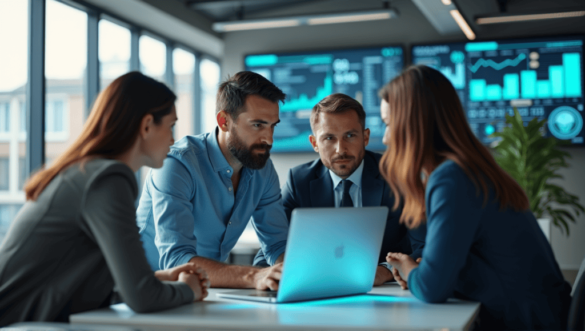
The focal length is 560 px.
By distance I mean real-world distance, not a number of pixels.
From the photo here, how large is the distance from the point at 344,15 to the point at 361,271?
3723 millimetres

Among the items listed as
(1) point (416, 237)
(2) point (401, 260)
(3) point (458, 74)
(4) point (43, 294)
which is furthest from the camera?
(3) point (458, 74)

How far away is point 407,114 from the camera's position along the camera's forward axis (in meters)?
1.54

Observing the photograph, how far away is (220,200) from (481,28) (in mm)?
4088

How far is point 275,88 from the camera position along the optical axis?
226 cm

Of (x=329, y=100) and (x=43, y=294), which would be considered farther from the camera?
(x=329, y=100)

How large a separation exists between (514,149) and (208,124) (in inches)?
129

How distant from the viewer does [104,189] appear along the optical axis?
4.28ft

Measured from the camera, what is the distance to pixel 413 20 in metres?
5.57

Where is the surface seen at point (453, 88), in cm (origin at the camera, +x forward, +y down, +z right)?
(159, -22, 46)

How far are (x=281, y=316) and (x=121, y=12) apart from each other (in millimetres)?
4089

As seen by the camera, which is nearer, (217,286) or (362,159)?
(217,286)

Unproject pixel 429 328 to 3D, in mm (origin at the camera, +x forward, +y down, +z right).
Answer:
(1146, 337, 284)

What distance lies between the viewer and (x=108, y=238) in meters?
1.27

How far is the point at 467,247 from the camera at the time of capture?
1.42 m

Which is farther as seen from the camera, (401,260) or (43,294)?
(401,260)

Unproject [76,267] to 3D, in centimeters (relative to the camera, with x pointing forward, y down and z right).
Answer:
(135, 25, -52)

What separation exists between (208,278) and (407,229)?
914 millimetres

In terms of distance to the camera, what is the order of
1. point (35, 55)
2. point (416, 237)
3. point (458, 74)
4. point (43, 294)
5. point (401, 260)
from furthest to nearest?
point (458, 74) → point (35, 55) → point (416, 237) → point (401, 260) → point (43, 294)

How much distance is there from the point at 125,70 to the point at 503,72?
3.47 metres

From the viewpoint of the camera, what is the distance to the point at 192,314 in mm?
1323

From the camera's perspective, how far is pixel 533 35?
17.0 feet

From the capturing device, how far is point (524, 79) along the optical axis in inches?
203
